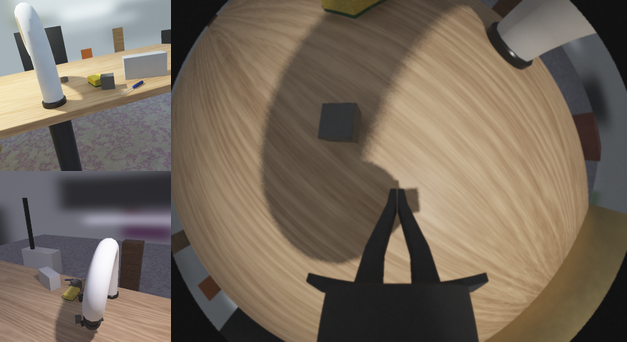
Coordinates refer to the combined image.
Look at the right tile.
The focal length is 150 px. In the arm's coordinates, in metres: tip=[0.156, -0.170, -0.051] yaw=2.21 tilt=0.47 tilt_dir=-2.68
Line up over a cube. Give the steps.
Cube: pixel (340, 122)
Going straight down, the gripper lands at: (396, 191)
Gap right in the image ≈ -0.043 m
Gap up in the image ≈ 0.057 m
Image right, in the arm's axes = (cos(yaw), sin(yaw)) = (cos(2.21), sin(2.21)) = (-0.597, 0.803)
Image up, in the arm's axes = (-sin(yaw), cos(yaw)) = (-0.803, -0.597)
Move = gap right * image right + gap up * image up = -0.043 * (-0.597, 0.803) + 0.057 * (-0.803, -0.597) = (-0.020, -0.069) m
New position = tip + move = (0.156, -0.170) + (-0.020, -0.069) = (0.136, -0.239) m
Distance to move = sqrt((-0.020)^2 + (-0.069)^2) = 0.072 m
Lined up to begin with (within 0.02 m)? 0.072 >= 0.02, so no
